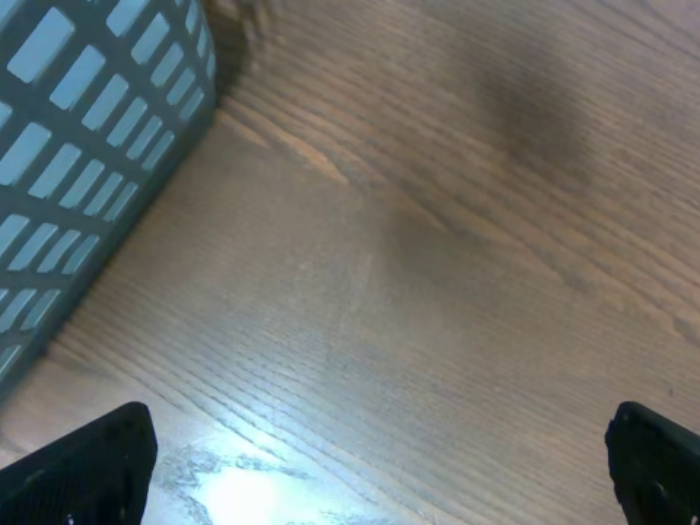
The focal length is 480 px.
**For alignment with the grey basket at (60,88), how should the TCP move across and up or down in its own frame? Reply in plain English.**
To line the gripper up with the grey basket at (60,88) in its own frame, it should move 11.9 cm to the left and 5.4 cm up.

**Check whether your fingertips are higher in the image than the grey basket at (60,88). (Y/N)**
N.

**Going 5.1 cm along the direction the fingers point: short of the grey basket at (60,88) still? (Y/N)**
Y

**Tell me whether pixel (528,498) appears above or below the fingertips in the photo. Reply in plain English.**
Pixel (528,498) appears below the fingertips in the photo.

